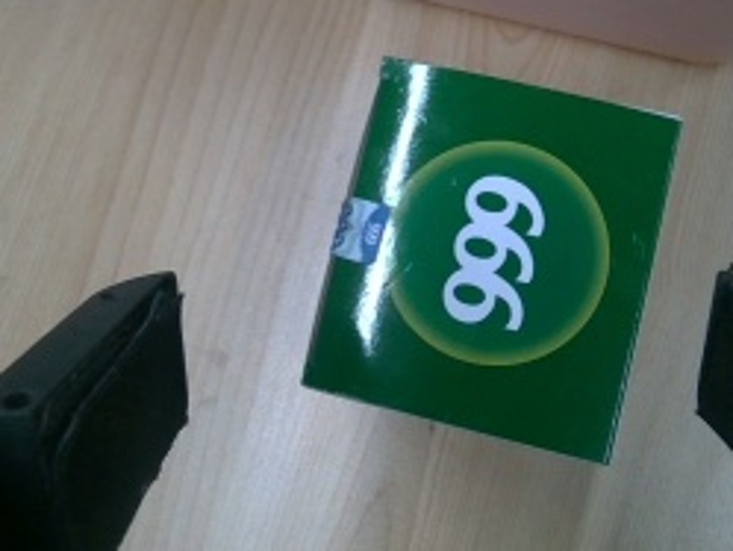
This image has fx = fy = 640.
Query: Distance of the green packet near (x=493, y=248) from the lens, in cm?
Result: 14.9
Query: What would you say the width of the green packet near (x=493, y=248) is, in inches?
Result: 2.8
